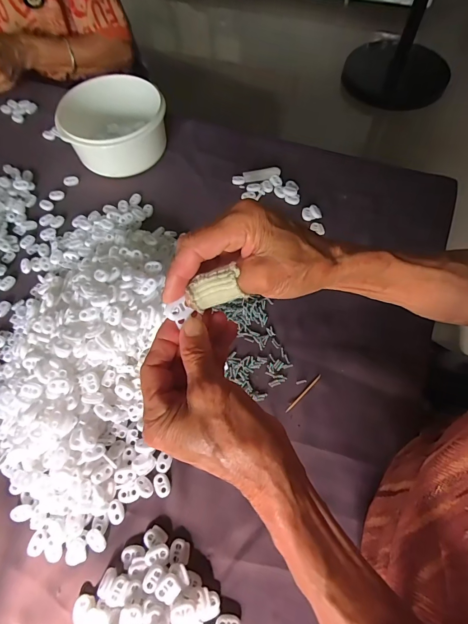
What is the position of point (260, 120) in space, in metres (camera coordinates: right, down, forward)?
(0.163, -1.161, 2.129)

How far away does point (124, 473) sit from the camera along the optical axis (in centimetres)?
36.4

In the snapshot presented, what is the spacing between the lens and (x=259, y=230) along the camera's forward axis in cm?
21.2

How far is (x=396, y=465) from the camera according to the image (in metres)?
0.354

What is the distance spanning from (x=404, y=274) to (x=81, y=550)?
38.6 cm

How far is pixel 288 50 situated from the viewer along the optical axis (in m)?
1.779

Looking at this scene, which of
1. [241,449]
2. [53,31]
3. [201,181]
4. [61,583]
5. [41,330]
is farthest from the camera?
[53,31]

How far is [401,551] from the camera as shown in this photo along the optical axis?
28.7 centimetres

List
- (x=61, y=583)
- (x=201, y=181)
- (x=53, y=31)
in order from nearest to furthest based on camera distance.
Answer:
(x=61, y=583) < (x=201, y=181) < (x=53, y=31)

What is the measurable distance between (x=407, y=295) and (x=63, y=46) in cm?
74.1

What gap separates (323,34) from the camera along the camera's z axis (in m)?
1.628

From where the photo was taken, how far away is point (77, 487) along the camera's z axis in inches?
13.72

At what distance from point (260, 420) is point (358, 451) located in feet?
0.735

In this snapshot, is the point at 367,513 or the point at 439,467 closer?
the point at 439,467

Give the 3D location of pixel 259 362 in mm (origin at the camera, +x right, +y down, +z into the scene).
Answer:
(30, 61, 422)

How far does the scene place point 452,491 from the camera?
0.895 feet

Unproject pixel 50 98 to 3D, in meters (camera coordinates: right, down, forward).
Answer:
(-0.340, -0.396, 0.651)

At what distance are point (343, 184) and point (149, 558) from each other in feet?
1.761

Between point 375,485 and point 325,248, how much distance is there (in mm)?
268

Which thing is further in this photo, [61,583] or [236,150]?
[236,150]

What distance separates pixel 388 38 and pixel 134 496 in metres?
2.093

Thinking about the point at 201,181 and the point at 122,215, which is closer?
the point at 122,215

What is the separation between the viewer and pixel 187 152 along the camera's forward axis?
1.940 feet
